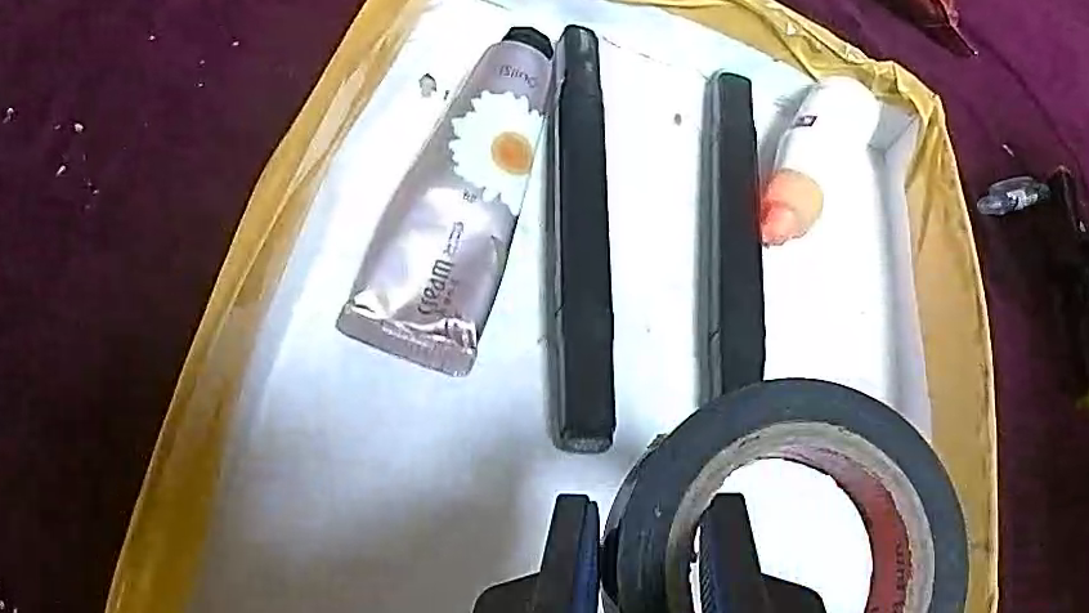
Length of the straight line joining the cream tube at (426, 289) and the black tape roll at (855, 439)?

About 11.7 cm.

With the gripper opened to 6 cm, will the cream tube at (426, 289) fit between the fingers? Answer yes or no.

Yes.

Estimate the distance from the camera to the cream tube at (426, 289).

That's 19.7 cm.

